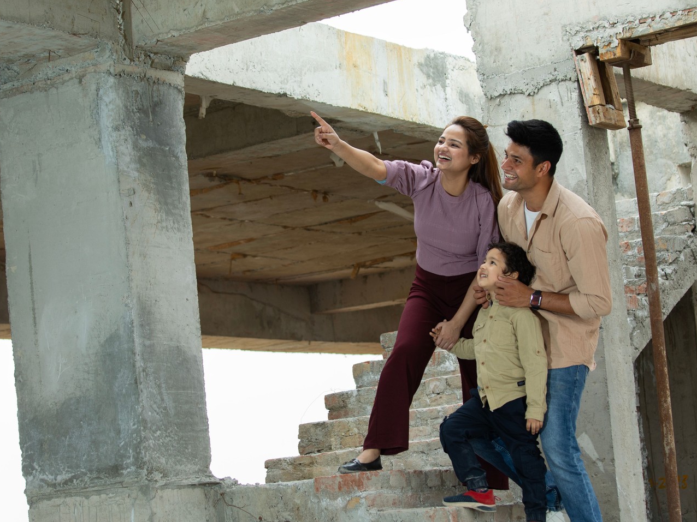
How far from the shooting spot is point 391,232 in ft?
49.0

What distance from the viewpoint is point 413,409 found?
8.06 m

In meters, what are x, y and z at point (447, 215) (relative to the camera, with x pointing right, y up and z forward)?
(0.48, 0.22, 5.72)

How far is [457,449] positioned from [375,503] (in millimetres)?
479

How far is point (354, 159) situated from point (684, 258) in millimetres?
4408

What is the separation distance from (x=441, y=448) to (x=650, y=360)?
12.6 ft

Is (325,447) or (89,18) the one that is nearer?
(89,18)

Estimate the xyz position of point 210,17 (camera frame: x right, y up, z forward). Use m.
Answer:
(-0.71, 1.26, 6.01)

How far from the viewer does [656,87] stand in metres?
8.65

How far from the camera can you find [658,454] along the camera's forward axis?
10.6 meters

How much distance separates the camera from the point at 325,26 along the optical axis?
9.50m

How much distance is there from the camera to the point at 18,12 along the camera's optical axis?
571cm

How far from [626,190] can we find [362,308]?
22.2ft

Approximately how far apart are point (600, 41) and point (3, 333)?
32.9 feet

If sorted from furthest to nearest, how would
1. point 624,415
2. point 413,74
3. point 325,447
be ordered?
point 413,74
point 325,447
point 624,415

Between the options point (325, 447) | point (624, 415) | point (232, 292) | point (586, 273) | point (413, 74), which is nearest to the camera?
point (586, 273)

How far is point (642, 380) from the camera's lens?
11.0 m

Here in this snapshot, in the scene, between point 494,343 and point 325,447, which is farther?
point 325,447

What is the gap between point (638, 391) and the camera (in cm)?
1082

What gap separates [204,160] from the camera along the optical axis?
35.0 ft

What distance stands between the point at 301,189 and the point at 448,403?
16.8ft

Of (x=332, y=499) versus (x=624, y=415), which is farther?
(x=624, y=415)

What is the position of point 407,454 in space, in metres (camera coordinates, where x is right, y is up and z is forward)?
(0.39, -1.26, 7.60)
